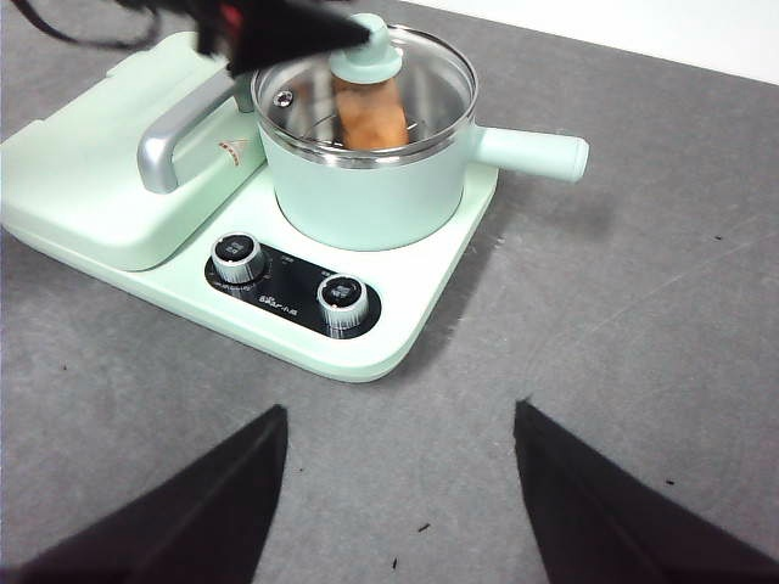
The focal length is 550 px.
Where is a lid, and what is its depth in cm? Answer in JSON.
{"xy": [293, 94], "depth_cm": 40.9}
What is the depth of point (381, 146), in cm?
38.9
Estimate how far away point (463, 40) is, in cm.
70.3
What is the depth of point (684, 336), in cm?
43.2
